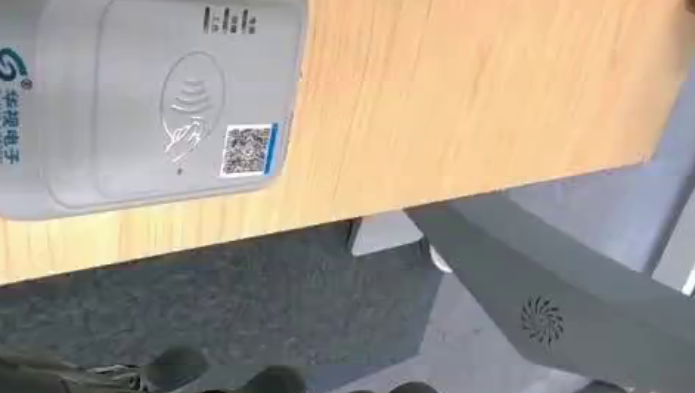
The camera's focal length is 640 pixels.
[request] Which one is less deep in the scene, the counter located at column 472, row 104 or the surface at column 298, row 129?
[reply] The surface at column 298, row 129
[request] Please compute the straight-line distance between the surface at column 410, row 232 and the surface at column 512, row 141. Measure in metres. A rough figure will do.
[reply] 1.25 metres
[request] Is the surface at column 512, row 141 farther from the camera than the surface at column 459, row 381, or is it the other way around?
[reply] The surface at column 459, row 381
